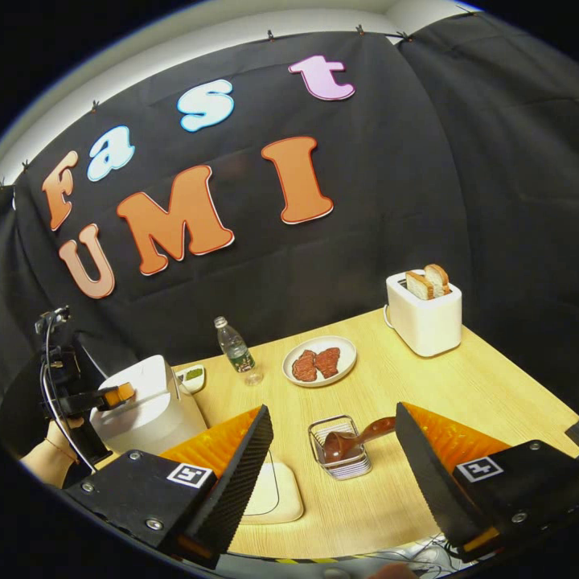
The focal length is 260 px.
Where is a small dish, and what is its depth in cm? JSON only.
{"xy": [316, 344], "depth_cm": 73.9}
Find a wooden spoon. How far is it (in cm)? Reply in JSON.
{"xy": [342, 443], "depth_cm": 31.7}
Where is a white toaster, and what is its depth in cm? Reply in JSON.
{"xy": [424, 320], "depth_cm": 52.6}
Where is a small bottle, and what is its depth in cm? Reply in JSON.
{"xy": [231, 342], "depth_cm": 60.7}
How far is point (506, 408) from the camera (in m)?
0.35
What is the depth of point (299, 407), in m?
0.53
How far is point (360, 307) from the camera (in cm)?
90.1
